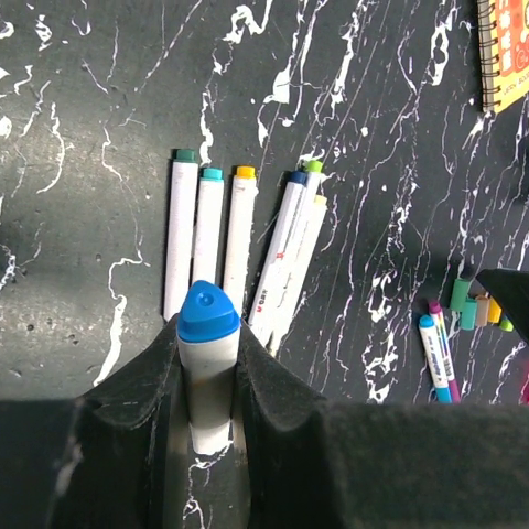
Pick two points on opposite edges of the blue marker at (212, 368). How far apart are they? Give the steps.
Actual size ~ 1.1 cm
Endpoints: (184, 368), (234, 368)
Size in the image = 234 - 184 = 50 px
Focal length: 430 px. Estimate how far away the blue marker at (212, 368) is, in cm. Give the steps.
Depth = focal length * actual size / size in the image = 430 * 1.1 / 50 = 9.5 cm
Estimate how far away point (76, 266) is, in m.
0.21
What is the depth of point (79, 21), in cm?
18.8
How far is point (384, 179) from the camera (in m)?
0.32
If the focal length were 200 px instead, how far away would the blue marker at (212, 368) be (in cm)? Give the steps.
Depth = focal length * actual size / size in the image = 200 * 1.1 / 50 = 4.4 cm
